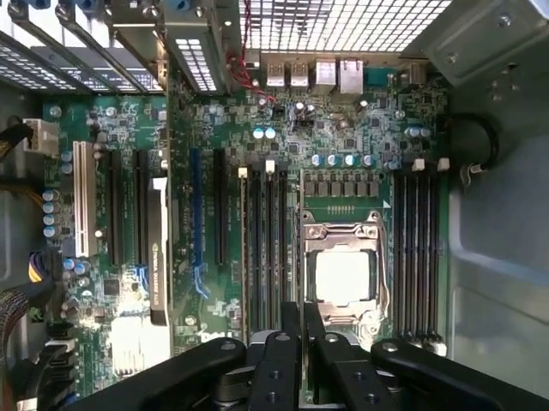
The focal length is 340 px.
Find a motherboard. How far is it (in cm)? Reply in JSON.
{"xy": [202, 211], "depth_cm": 26.6}
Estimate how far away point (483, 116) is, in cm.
23.5
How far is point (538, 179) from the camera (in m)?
0.191
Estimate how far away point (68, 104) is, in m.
0.257
